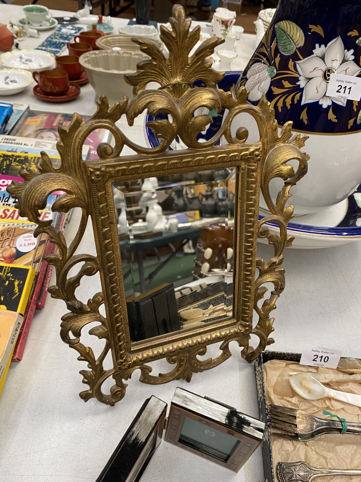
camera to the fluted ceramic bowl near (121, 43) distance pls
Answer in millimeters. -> Measured from the camera, the fluted ceramic bowl near (121, 43) is 1841 millimeters away.
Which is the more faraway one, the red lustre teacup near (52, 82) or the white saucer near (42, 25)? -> Of the red lustre teacup near (52, 82) and the white saucer near (42, 25), the more distant from the viewpoint is the white saucer.
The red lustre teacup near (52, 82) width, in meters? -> The real width of the red lustre teacup near (52, 82) is roughly 0.073 meters.
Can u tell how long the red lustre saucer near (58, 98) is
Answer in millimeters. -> A ruler laid along the red lustre saucer near (58, 98) would read about 126 millimeters.
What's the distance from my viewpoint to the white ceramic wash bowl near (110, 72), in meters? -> The white ceramic wash bowl near (110, 72) lies at roughly 1.582 meters from the camera.
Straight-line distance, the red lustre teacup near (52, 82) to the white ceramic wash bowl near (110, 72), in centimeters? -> The segment joining the red lustre teacup near (52, 82) and the white ceramic wash bowl near (110, 72) has a length of 23.7 centimeters.
